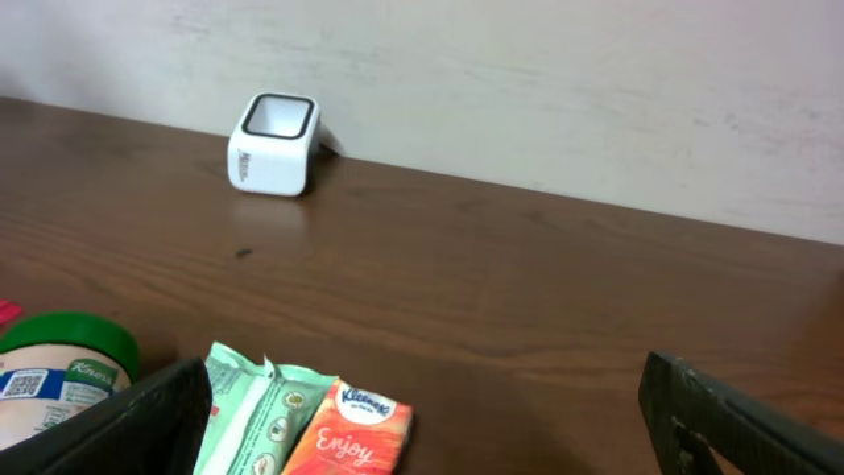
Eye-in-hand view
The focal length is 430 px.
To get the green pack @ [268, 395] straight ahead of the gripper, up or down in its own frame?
down
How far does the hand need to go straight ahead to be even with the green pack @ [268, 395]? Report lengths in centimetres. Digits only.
10.8
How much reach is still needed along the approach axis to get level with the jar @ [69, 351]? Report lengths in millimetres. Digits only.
93
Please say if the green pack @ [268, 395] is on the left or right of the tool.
left
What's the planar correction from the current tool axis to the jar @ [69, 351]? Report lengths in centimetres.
left 17.2, down 6.7
